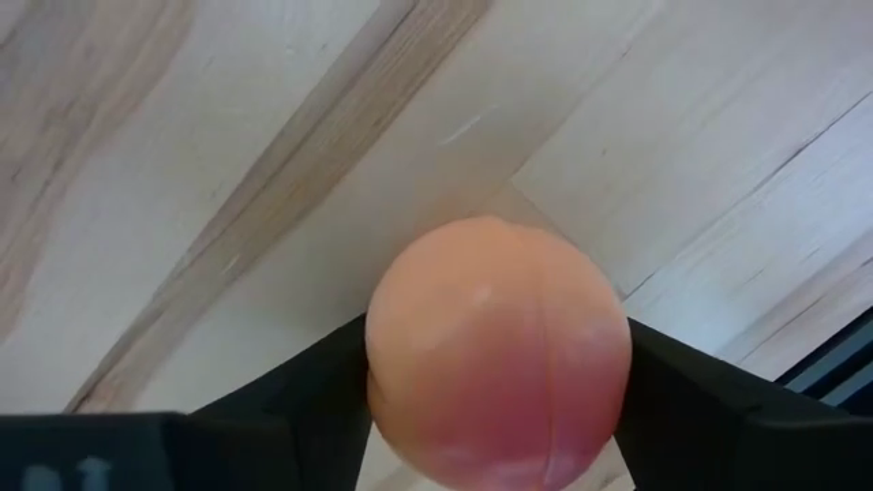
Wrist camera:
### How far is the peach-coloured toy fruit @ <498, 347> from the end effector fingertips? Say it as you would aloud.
four centimetres

